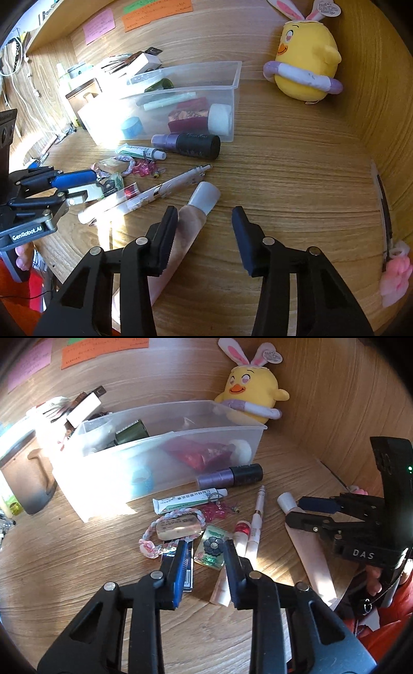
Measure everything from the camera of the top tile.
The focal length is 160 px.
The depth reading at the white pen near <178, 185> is 15.3 cm.
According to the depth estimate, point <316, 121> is 20.2 cm from the camera.
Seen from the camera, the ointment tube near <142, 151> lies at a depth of 18.7 cm.
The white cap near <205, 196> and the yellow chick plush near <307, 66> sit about 25.1 cm from each other.
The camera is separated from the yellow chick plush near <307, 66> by 17.1 cm.
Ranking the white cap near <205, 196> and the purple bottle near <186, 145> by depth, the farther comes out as the purple bottle.
